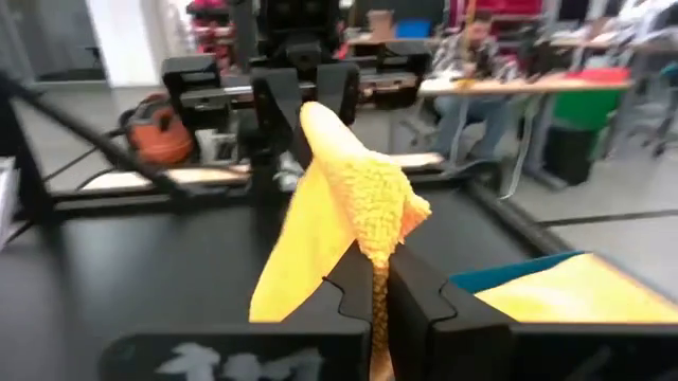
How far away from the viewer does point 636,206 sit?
2151mm

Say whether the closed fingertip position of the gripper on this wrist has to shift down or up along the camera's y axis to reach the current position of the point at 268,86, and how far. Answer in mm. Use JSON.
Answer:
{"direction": "up", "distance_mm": 87}

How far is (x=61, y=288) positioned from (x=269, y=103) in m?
0.372

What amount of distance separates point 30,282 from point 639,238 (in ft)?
8.099

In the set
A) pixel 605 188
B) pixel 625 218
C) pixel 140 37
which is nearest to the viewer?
pixel 625 218

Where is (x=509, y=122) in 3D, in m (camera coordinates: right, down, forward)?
(1.320, -0.541, 2.660)

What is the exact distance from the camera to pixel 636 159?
9.301 feet

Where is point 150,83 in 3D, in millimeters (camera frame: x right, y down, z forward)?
(-2519, -1446, 4533)

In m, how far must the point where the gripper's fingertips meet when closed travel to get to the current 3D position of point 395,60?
0.180

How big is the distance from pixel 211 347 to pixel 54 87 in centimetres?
599.2

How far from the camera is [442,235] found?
0.484 m

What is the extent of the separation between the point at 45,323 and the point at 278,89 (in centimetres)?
35.7

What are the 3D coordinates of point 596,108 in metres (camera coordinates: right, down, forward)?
(1.886, -0.609, 2.486)

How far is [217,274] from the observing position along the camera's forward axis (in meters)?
0.416

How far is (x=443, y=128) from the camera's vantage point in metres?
2.556

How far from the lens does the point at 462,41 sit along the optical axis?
7.324 ft

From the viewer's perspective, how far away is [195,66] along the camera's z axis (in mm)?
222

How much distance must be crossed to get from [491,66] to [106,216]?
89.66 inches

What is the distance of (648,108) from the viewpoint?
10.324 feet

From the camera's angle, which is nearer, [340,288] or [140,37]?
[340,288]

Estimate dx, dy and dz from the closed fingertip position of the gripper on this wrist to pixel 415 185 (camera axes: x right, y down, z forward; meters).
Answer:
(0.126, -0.029, 0.509)

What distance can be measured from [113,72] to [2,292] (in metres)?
5.098

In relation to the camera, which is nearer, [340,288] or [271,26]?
[340,288]

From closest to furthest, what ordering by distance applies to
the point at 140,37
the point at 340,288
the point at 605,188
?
the point at 340,288, the point at 605,188, the point at 140,37

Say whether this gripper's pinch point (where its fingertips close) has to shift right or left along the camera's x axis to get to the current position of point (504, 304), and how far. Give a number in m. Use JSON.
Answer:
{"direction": "right", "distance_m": 0.125}

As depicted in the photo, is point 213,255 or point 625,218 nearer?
point 213,255

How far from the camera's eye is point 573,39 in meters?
2.956
